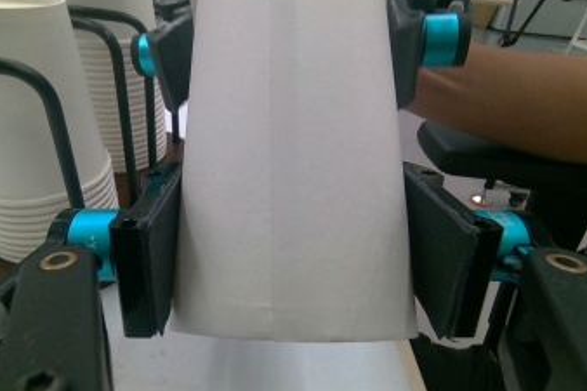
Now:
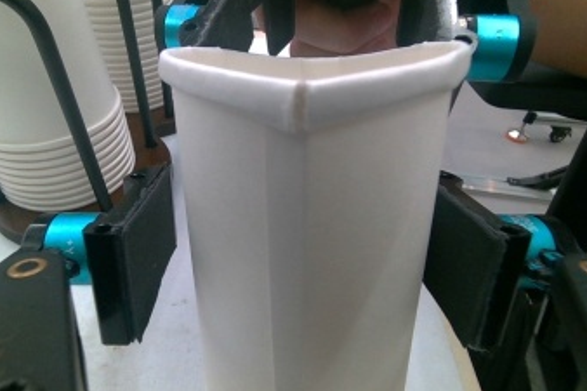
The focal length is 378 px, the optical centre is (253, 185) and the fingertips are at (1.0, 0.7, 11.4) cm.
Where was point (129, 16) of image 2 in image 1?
[124, 89]
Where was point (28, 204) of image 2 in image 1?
[13, 257]
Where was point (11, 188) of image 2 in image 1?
out of view
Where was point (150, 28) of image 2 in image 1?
[140, 99]
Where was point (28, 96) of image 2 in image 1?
[29, 157]
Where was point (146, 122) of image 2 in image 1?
[132, 181]
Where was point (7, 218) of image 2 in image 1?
out of view
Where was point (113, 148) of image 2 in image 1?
[102, 204]
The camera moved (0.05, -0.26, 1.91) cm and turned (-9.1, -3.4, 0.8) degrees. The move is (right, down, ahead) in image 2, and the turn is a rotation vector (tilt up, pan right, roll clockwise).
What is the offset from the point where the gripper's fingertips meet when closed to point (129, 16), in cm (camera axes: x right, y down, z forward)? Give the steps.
Match in image 1: (124, 89)
Lens distortion: small
With the camera's turn undone = (124, 89) rotated by (9.1, 3.4, -0.8) degrees = (141, 26)
Disparity in x = 141 − 129 = 12 px
Pixels from centre = 141 − 253 = -112 px
Depth = (focal length × move right − pixels from centre × move ahead) ÷ disparity = (378 × 0.05 − (-112) × 1.91) ÷ 12 = (18.9 − (-213.92)) ÷ 12 = 232.82 ÷ 12 = 19.4 cm
Right of the camera = (x − centre x) × depth ÷ focal length = (129 − 253) × 19.4 ÷ 378 = -6.4 cm
Down from the camera = (y − centre y) × depth ÷ focal length = (16 − 185) × 19.4 ÷ 378 = -8.7 cm
Offset = (right, down, depth) − fingertips = (-6.4, -8.7, 19.4) − (1.0, 0.7, 11.4) = (-7.4, -9.4, 8.0) cm
Between the fingers? no
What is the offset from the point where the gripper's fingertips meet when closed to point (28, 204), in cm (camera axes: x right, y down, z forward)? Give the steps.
Match in image 1: (13, 257)
Lens distortion: small
With the camera's turn undone = (13, 257) rotated by (9.1, 3.4, -0.8) degrees = (48, 198)
Disparity in x = 48 − 28 = 20 px
Pixels from centre = 48 − 253 = -205 px
Depth = (focal length × move right − pixels from centre × move ahead) ÷ disparity = (378 × 0.05 − (-205) × 1.91) ÷ 20 = (18.9 − (-391.55)) ÷ 20 = 410.45 ÷ 20 = 20.5 cm
Right of the camera = (x − centre x) × depth ÷ focal length = (28 − 253) × 20.5 ÷ 378 = -12.2 cm
Down from the camera = (y − centre y) × depth ÷ focal length = (204 − 185) × 20.5 ÷ 378 = 1.0 cm
Offset = (right, down, depth) − fingertips = (-12.2, 1.0, 20.5) − (1.0, 0.7, 11.4) = (-13.2, 0.3, 9.1) cm
Between the fingers? no
